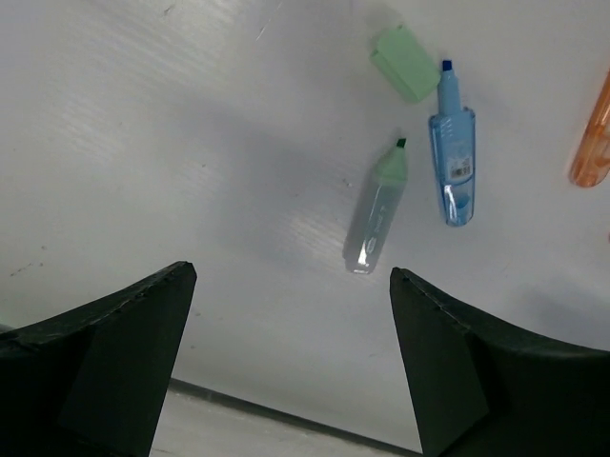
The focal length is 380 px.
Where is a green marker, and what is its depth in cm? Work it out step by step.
Position in the image: (382, 194)
Endpoints: (361, 199), (395, 211)
Apparent span = sqrt((395 - 361)^2 + (211 - 199)^2) = 36 px
Physical span: about 2.5 cm
Distance = focal length * physical span / apparent span = 380 * 2.5 / 36 = 26.4 cm
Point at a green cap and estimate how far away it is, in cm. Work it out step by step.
Position in the image: (398, 56)
Endpoints: (382, 35), (430, 92)
Apparent span = sqrt((430 - 382)^2 + (92 - 35)^2) = 75 px
Physical span: about 4.3 cm
Distance = focal length * physical span / apparent span = 380 * 4.3 / 75 = 21.8 cm
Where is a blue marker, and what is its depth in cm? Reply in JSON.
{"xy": [452, 126], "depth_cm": 23.0}
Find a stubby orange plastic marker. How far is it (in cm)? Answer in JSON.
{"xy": [589, 170], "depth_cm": 25.6}
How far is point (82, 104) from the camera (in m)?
0.218
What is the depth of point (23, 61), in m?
0.204
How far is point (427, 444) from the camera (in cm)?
10.7
